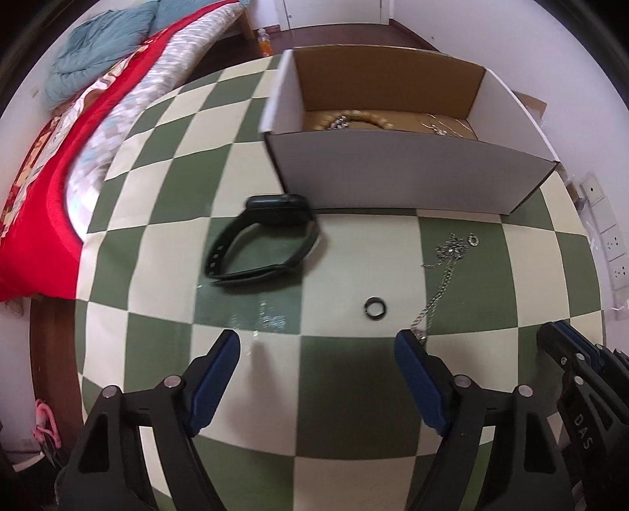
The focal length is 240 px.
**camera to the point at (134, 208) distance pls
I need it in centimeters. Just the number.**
19.2

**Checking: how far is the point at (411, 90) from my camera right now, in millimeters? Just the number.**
166

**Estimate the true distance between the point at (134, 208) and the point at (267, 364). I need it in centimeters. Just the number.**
20.6

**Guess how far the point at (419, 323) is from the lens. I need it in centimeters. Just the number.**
13.5

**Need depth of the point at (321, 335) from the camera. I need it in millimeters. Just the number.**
139

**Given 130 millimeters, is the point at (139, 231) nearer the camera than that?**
No.

